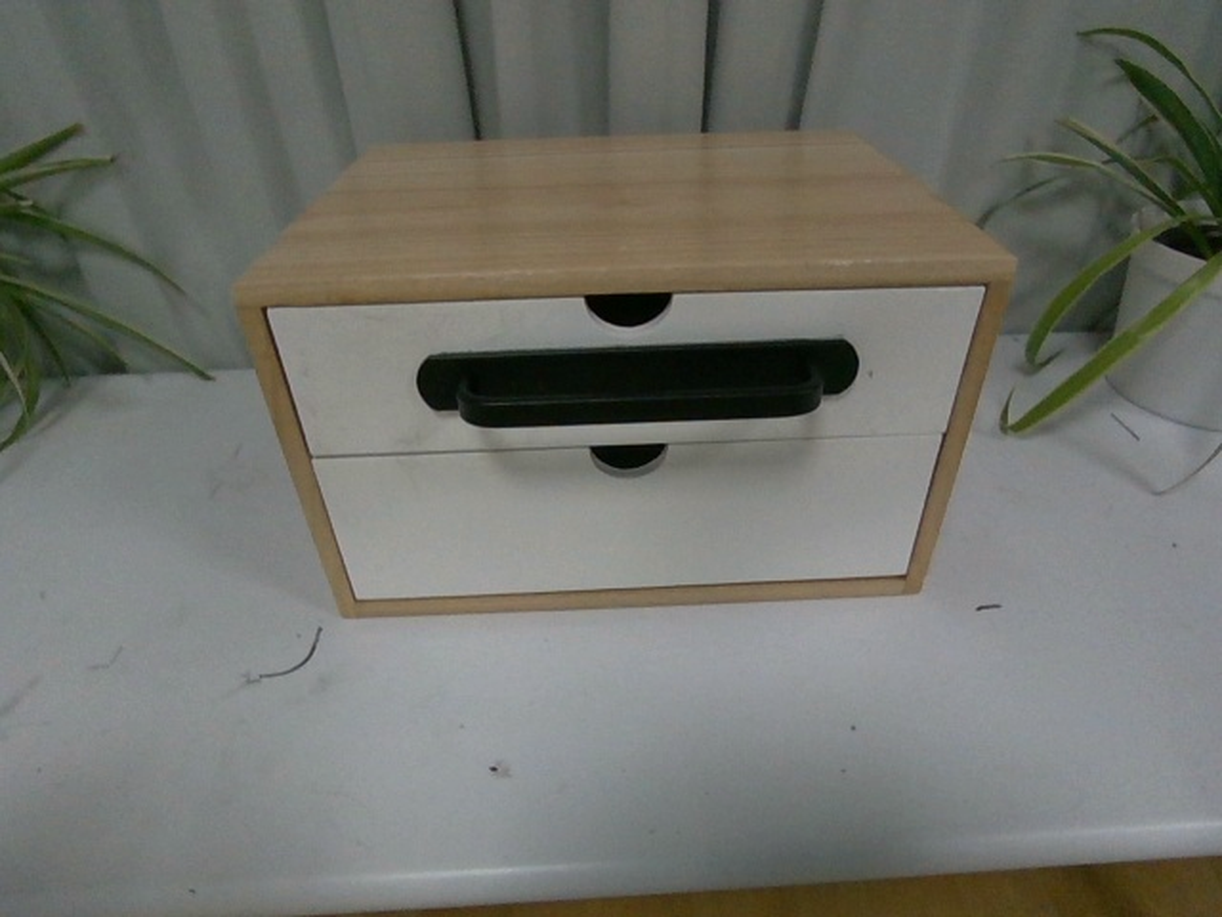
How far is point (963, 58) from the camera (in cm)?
59.2
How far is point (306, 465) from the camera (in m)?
0.371
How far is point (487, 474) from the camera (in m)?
0.362
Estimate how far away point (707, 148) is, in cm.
57.3
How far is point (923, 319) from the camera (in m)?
0.343
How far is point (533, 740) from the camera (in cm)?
39.8
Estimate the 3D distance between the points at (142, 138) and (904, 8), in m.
0.588
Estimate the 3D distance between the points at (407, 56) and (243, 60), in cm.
11.7
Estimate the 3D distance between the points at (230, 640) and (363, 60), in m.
0.417
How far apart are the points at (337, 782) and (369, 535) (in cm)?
12.1
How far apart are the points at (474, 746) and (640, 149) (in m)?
0.415
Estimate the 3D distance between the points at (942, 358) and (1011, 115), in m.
0.332
